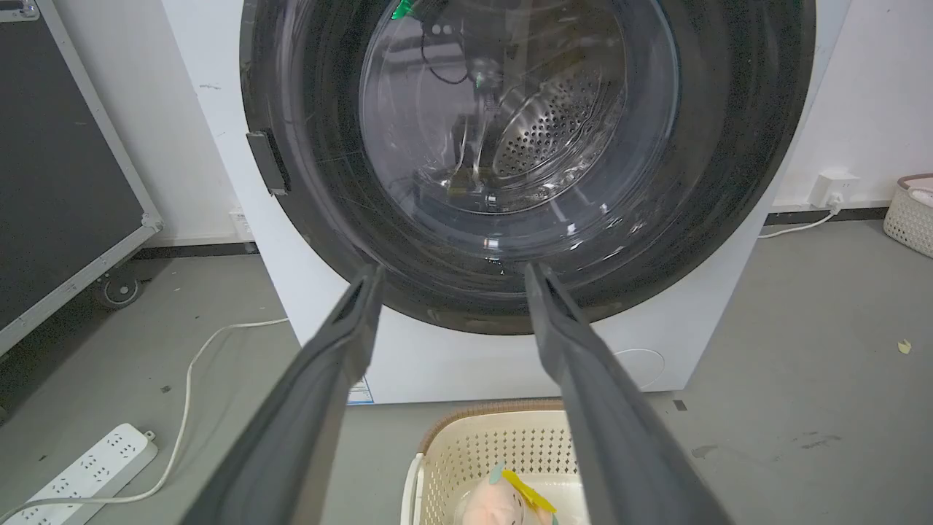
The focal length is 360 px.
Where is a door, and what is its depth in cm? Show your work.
Position in the image: (729, 181)
Edges: (259, 168), (778, 168)
Span in the image = 778 - 259 = 519 px
Physical span: about 48.2 cm
Depth = focal length * physical span / span in the image = 360 * 48.2 / 519 = 33.4 cm
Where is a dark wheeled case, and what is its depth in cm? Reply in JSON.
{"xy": [66, 160], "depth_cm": 73.6}
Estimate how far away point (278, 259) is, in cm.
43.4
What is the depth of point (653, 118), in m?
0.358
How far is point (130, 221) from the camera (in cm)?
89.6
